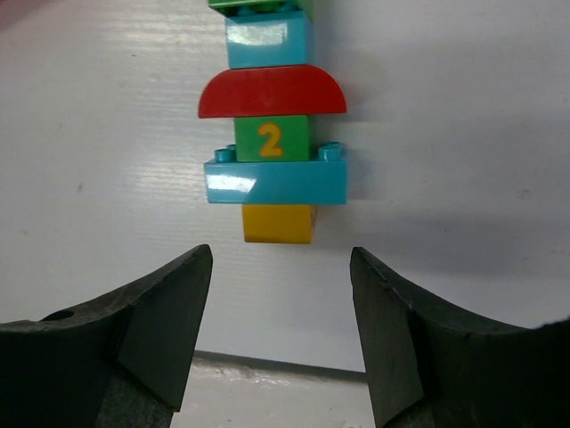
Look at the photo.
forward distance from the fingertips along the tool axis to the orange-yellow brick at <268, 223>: 0.017 m
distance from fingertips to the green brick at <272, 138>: 0.049 m
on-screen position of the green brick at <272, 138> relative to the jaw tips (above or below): above
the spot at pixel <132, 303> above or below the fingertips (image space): below
